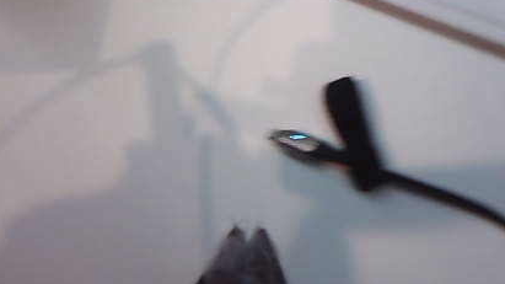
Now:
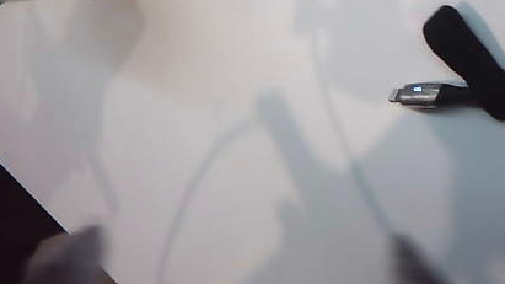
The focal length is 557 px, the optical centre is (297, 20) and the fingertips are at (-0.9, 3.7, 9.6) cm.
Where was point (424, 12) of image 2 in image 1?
[329, 74]
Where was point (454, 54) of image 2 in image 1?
[344, 120]
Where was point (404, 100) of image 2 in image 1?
[281, 142]
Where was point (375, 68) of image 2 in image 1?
[265, 103]
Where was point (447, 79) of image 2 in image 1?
[328, 139]
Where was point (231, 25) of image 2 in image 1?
[133, 4]
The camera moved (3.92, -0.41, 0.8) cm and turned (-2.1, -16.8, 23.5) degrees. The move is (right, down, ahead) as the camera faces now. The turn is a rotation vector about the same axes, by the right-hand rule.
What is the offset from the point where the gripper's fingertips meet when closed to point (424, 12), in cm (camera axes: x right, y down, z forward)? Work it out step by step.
In image 1: (329, 74)
Lens distortion: small
With the camera's turn undone = (329, 74) rotated by (2.1, 16.8, -23.5) degrees = (512, 4)
Parallax in x = 512 − 424 = 88 px
Pixels from centre = 512 − 297 = 215 px
Depth = (focal length × move right − pixels from centre × move ahead) ÷ parallax = (557 × 3.92 − 215 × 0.8) ÷ 88 = (2183.44 − 172) ÷ 88 = 2011.44 ÷ 88 = 22.9 cm
Right of the camera = (x − centre x) × depth ÷ focal length = (424 − 297) × 22.9 ÷ 557 = 5.2 cm
Down from the camera = (y − centre y) × depth ÷ focal length = (12 − 20) × 22.9 ÷ 557 = -0.3 cm
From the fingertips = (right, down, depth) − fingertips = (5.2, -0.3, 22.9) − (-0.9, 3.7, 9.6) = (6.1, -4.0, 13.3) cm
Between the fingers? no
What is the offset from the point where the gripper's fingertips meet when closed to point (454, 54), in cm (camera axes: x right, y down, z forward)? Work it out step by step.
In image 1: (344, 120)
Lens distortion: small
With the camera's turn undone = (344, 120) rotated by (2.1, 16.8, -23.5) degrees = (548, 43)
Parallax in x = 548 − 454 = 94 px
Pixels from centre = 548 − 297 = 251 px
Depth = (focal length × move right − pixels from centre × move ahead) ÷ parallax = (557 × 3.92 − 251 × 0.8) ÷ 94 = (2183.44 − 200.8) ÷ 94 = 1982.64 ÷ 94 = 21.1 cm
Right of the camera = (x − centre x) × depth ÷ focal length = (454 − 297) × 21.1 ÷ 557 = 5.9 cm
Down from the camera = (y − centre y) × depth ÷ focal length = (54 − 20) × 21.1 ÷ 557 = 1.3 cm
From the fingertips = (right, down, depth) − fingertips = (5.9, 1.3, 21.1) − (-0.9, 3.7, 9.6) = (6.8, -2.4, 11.5) cm
Between the fingers? no
